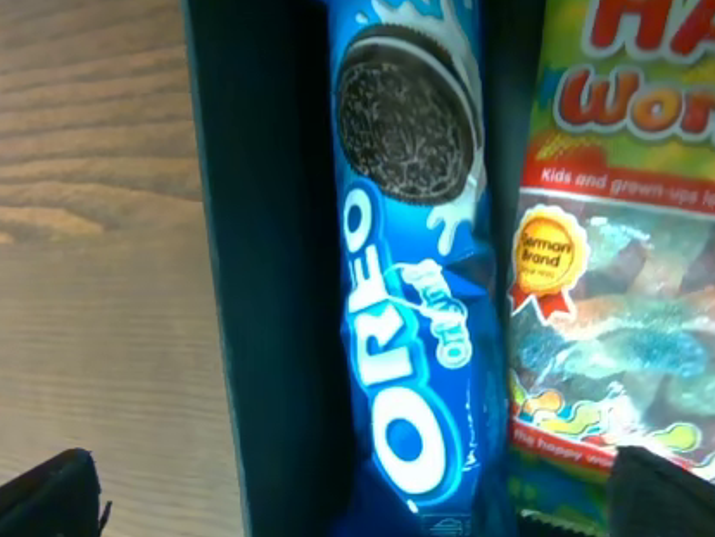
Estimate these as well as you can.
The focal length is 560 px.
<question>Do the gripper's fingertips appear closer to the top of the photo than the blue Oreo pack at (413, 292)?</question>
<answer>No</answer>
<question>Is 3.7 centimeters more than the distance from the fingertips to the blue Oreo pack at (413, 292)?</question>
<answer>No</answer>
